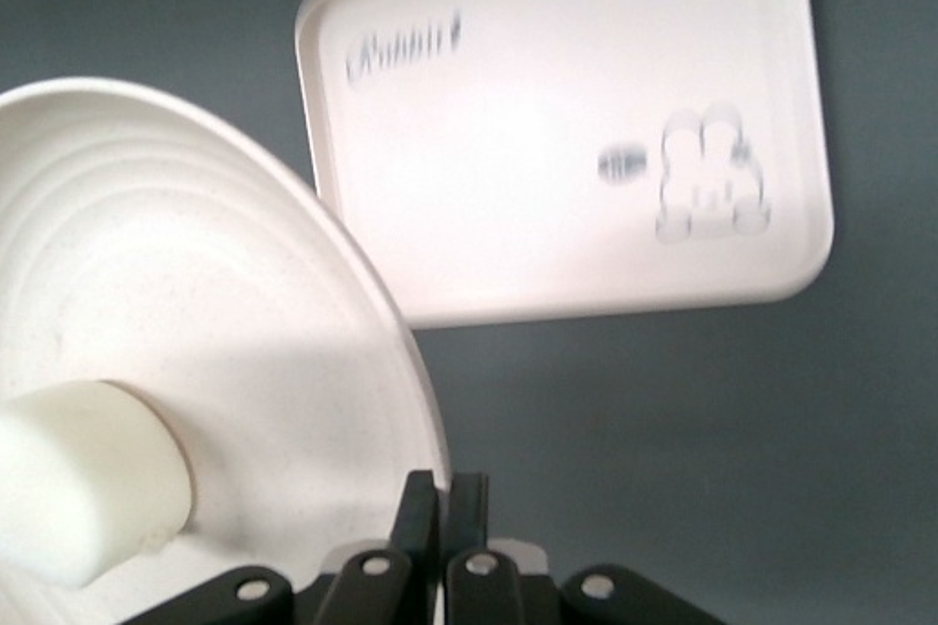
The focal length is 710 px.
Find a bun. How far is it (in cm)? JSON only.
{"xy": [61, 481], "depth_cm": 18.4}
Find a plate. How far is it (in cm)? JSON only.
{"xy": [164, 263], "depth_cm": 19.2}
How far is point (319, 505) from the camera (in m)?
0.187
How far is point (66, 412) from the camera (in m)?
0.194
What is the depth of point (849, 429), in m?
0.363
